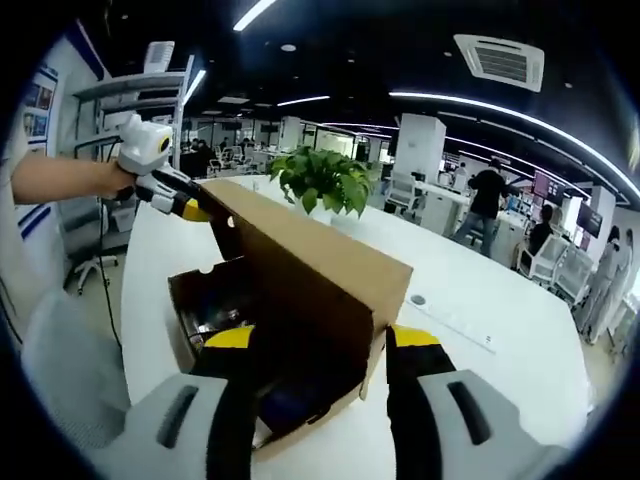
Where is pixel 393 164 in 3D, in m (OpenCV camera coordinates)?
(2.019, -1.983, 5.366)

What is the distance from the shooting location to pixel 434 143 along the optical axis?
4575 mm

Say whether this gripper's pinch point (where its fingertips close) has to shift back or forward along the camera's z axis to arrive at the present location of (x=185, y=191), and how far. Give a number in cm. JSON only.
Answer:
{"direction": "forward", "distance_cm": 15.7}

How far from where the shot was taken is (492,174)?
183.2cm

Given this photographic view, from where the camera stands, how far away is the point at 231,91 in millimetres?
4341

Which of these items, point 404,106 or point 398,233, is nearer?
point 398,233

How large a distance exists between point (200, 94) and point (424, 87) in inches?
220.76

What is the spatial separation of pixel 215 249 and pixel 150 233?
0.302 metres

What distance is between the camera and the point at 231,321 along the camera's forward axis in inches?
11.59

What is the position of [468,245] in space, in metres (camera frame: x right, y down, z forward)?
(2.156, 0.138, 2.528)

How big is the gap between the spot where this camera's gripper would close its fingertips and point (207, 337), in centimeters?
24.5

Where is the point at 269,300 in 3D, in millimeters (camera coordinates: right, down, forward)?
(-87, 110, 342)

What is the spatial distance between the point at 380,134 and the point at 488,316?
6.102 m

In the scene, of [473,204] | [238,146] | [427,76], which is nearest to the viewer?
[473,204]

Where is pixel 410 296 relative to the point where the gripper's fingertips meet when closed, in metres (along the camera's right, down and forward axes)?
(0.208, 0.093, 0.340)

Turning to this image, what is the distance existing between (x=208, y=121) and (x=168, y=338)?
7020 mm

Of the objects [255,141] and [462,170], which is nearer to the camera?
[462,170]

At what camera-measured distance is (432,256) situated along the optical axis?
0.690 metres

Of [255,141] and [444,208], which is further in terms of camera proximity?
[255,141]

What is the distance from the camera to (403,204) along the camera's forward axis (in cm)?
314.9

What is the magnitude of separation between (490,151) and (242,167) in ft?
23.831

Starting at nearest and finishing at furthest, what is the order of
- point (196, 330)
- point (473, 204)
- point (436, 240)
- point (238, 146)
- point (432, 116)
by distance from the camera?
point (196, 330) → point (436, 240) → point (473, 204) → point (432, 116) → point (238, 146)

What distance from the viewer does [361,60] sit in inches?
98.35

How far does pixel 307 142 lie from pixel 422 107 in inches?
134.26

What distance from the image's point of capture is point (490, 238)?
202.4 cm

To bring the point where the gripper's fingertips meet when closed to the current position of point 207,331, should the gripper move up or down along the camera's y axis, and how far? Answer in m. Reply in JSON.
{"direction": "down", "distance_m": 0.092}

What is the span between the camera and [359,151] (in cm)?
563.6
